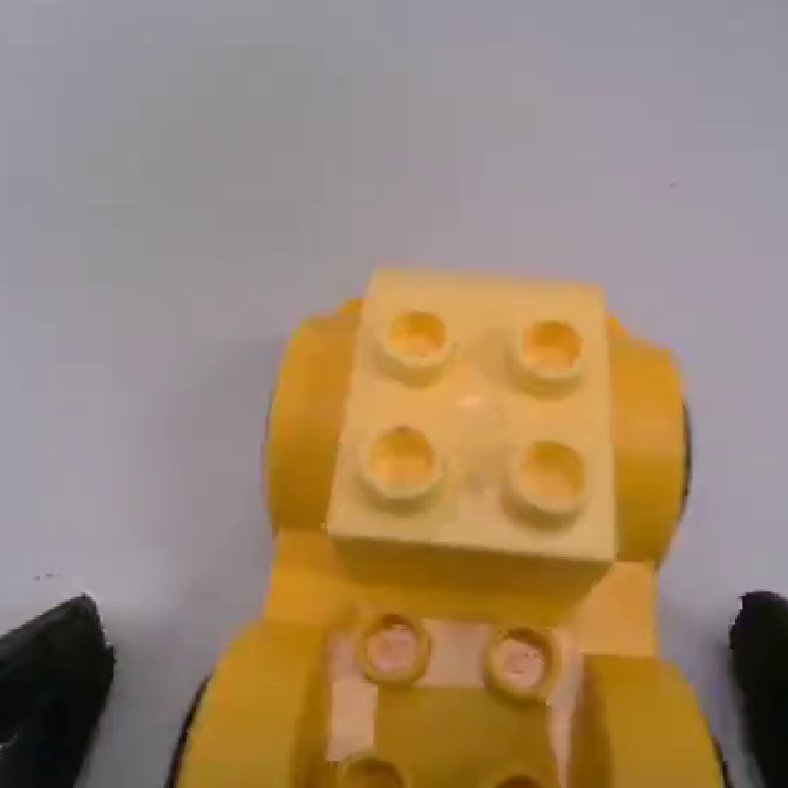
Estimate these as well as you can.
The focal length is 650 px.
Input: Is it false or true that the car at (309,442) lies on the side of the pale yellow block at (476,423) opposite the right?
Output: True.
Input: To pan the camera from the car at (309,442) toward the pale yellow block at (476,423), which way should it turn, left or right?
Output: Right.
